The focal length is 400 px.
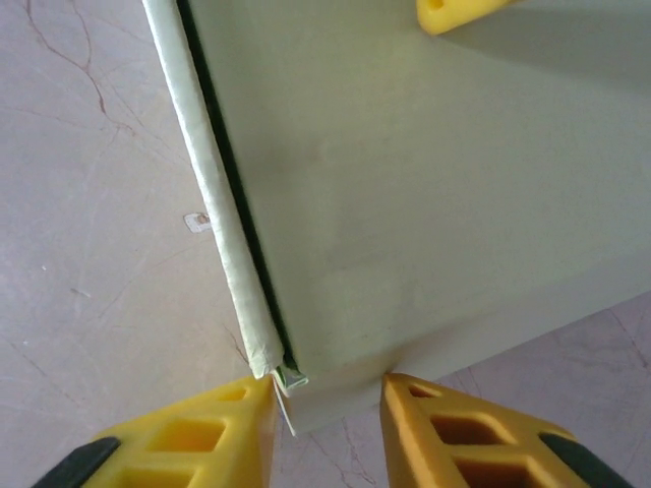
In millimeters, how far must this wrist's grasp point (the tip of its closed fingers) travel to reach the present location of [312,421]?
18

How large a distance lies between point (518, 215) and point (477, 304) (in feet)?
0.070

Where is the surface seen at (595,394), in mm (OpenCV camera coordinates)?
(96, 52, 138)

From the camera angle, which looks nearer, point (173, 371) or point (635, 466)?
point (173, 371)

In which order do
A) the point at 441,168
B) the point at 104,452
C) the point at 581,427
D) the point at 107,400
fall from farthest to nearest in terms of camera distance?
1. the point at 581,427
2. the point at 107,400
3. the point at 441,168
4. the point at 104,452

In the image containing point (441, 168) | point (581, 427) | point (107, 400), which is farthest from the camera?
point (581, 427)

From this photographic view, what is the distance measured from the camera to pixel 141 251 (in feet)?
0.343

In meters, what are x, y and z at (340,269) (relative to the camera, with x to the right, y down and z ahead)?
(0.004, 0.005, 0.077)

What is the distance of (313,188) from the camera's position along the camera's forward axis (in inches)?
3.02

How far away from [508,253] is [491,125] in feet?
0.090

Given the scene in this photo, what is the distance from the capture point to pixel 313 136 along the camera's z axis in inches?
3.05

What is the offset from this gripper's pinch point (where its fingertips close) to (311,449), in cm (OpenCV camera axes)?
(-0.4, 2.4, 2.2)

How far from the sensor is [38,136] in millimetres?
99

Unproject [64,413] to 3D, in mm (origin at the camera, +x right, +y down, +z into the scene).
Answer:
(-65, 43, 100)

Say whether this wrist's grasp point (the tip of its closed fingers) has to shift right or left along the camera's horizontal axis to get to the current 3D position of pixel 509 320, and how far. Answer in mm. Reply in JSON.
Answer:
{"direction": "right", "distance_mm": 44}

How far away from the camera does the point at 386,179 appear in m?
0.079

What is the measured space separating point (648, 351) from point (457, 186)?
120mm

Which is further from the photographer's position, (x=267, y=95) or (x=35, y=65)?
(x=35, y=65)

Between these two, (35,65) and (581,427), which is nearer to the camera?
(35,65)

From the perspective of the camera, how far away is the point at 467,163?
0.273 feet

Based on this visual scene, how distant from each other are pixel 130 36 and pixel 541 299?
0.122 metres

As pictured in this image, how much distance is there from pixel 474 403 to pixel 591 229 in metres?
0.049

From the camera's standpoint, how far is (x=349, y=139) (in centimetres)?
7.9

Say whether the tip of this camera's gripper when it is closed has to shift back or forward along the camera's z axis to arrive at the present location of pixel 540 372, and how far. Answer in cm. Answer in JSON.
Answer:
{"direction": "forward", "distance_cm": 4.0}

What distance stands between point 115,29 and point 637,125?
0.131 meters

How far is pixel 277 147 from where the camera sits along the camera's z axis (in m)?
0.076

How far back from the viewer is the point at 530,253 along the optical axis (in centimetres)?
8.5
